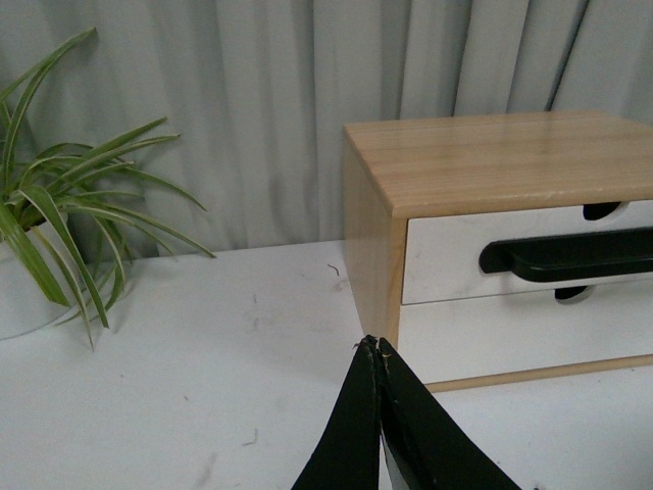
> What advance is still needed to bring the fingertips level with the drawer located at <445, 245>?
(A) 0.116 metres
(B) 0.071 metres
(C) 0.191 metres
C
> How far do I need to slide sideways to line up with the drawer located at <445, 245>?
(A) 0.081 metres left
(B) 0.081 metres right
B
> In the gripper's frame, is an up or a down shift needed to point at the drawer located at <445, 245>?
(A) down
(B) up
A
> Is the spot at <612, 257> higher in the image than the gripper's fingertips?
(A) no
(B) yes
B
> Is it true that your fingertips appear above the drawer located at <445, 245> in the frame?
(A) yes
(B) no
B
